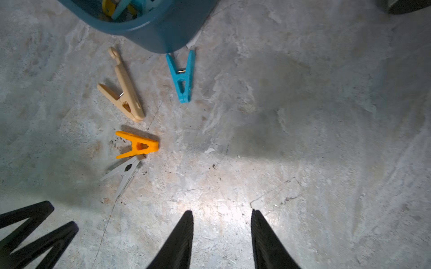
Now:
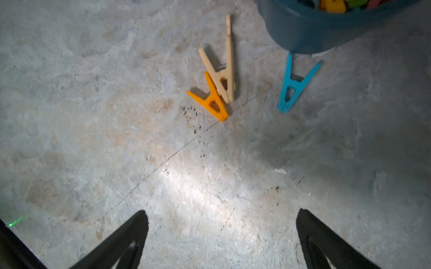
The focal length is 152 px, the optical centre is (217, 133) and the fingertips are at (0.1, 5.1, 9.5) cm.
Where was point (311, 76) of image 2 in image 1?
[190, 63]
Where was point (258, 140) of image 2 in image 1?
[181, 135]
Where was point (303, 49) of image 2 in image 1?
[175, 46]
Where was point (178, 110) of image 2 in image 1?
[108, 146]
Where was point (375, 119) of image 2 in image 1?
[255, 71]
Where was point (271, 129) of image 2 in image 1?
[186, 121]
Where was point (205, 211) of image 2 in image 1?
[169, 219]
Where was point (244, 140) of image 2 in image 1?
[171, 141]
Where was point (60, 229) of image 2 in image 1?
out of view
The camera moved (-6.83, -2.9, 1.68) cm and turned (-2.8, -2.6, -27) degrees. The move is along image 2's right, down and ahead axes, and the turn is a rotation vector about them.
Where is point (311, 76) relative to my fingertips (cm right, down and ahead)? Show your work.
In image 1: (190, 63)
Lens distortion: small
Corrected for the turn = (190, 63) rotated by (2.8, 2.6, 27) degrees = (233, 51)
Parallax in x = 233 − 311 = -78 px
Pixels from centre = 233 − 217 = 16 px
Depth = (focal length × move right − pixels from centre × move ahead) ÷ parallax = (152 × (-6.83) − 16 × 1.68) ÷ (-78) = (-1038.16 − 26.88) ÷ (-78) = -1065.04 ÷ (-78) = 13.7 cm
Right of the camera ≈ 8.5 cm
Down from the camera ≈ -4.8 cm
Offset = (right, down, depth) − fingertips = (8.5, -4.8, 13.7) − (0.1, 5.1, 9.5) = (8.4, -9.9, 4.2) cm
Between the fingers? no
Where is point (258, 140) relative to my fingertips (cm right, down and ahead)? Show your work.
In image 1: (181, 135)
Lens distortion: small
Corrected for the turn = (181, 135) rotated by (2.8, 2.6, 27) degrees = (193, 113)
Parallax in x = 193 − 258 = -65 px
Pixels from centre = 193 − 217 = -24 px
Depth = (focal length × move right − pixels from centre × move ahead) ÷ parallax = (152 × (-6.83) − (-24) × 1.68) ÷ (-65) = (-1038.16 − (-40.32)) ÷ (-65) = -997.84 ÷ (-65) = 15.4 cm
Right of the camera = (x − centre x) × depth ÷ focal length = (258 − 217) × 15.4 ÷ 152 = 4.2 cm
Down from the camera = (y − centre y) × depth ÷ focal length = (140 − 133) × 15.4 ÷ 152 = 0.7 cm
Offset = (right, down, depth) − fingertips = (4.2, 0.7, 15.4) − (0.1, 5.1, 9.5) = (4.1, -4.4, 5.9) cm
Between the fingers? no
